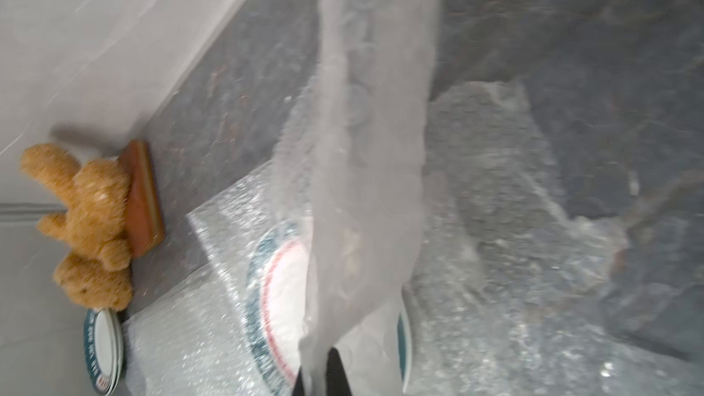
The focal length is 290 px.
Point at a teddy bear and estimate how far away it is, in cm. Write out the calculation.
Location: (92, 276)
Edges: (74, 157), (78, 304)
Apparent span = √((78 - 74)² + (304 - 157)²) = 147 px
Real span ≈ 25.8 cm
Depth = focal length · real span / apparent span = 290 · 25.8 / 147 = 50.9 cm
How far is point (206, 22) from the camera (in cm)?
44.2
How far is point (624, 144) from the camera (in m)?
0.18
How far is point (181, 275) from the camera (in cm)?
47.6
